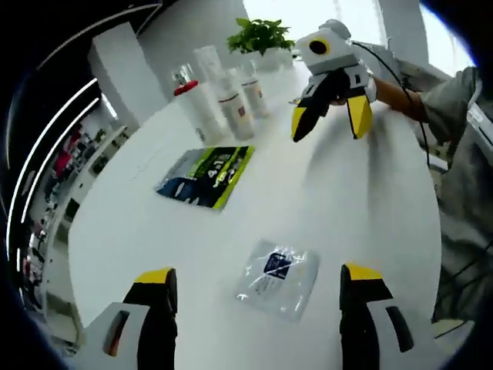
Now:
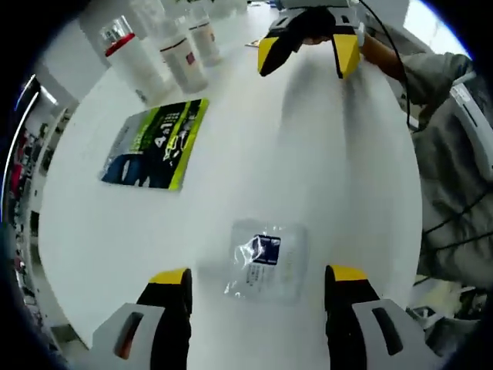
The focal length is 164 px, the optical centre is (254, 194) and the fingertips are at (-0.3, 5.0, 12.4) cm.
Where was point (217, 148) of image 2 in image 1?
[256, 185]
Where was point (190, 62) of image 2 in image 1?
[241, 115]
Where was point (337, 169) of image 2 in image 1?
[355, 208]
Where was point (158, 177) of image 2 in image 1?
[206, 199]
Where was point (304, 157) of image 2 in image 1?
[325, 198]
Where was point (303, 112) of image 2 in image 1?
[330, 164]
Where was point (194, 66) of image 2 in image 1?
[245, 118]
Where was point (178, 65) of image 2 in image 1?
[231, 116]
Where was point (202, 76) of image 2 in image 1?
[251, 128]
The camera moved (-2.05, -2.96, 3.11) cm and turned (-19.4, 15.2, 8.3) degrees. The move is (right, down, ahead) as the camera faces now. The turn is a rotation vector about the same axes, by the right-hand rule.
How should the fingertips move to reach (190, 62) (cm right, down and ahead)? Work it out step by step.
Same point in image 1: (241, 115)
Lens distortion: too large to triangulate
Estimated depth ≈ 13.6 cm
Right of the camera ≈ -7.5 cm
Down from the camera ≈ -15.7 cm
From the fingertips = (right, down, depth) − fingertips = (-7.5, -15.7, 13.6) − (-0.3, 5.0, 12.4) = (-7.2, -20.7, 1.2) cm
Between the fingers? no
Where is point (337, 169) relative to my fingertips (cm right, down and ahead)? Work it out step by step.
Same point in image 1: (355, 208)
Lens distortion: too large to triangulate
Estimated depth ≈ 13.5 cm
Right of the camera ≈ 7.7 cm
Down from the camera ≈ -2.3 cm
From the fingertips = (right, down, depth) − fingertips = (7.7, -2.3, 13.5) − (-0.3, 5.0, 12.4) = (8.0, -7.3, 1.1) cm
Between the fingers? no
